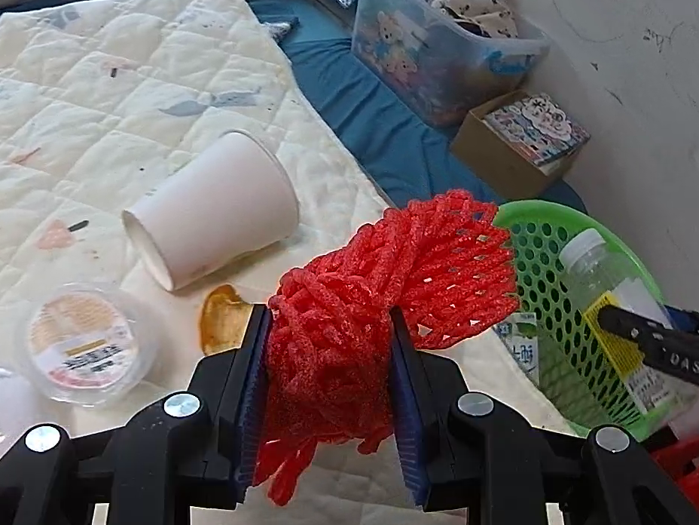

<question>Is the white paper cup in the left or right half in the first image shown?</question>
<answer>Left</answer>
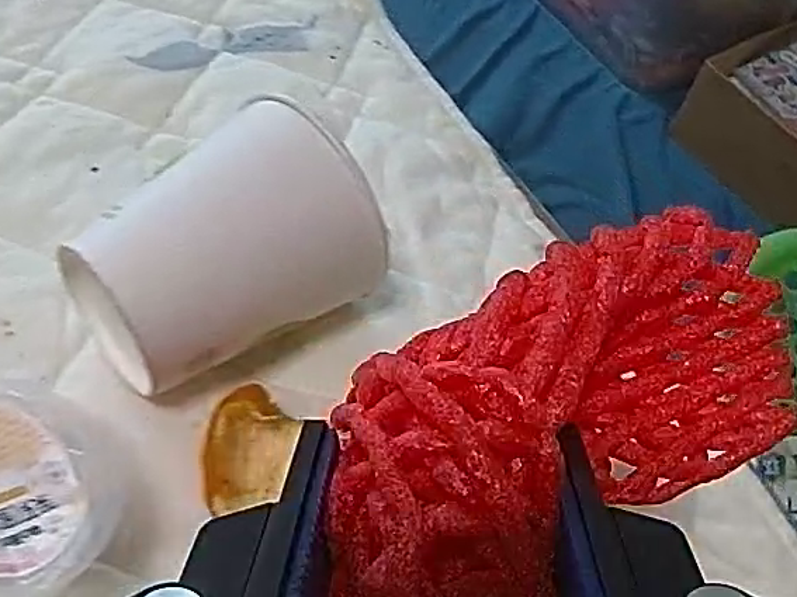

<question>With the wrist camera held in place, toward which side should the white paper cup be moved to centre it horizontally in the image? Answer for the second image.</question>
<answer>Right</answer>
